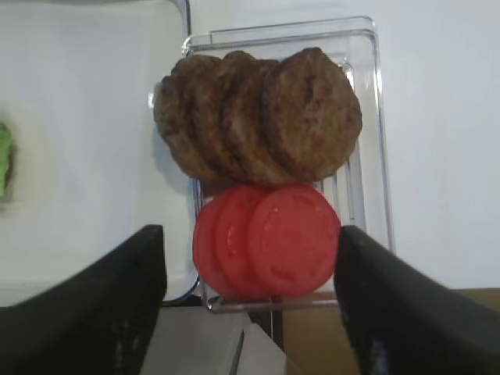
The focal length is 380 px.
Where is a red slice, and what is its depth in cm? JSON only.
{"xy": [245, 197], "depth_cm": 26.9}
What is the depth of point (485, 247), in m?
0.30
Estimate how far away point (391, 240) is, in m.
0.31
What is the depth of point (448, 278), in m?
0.30
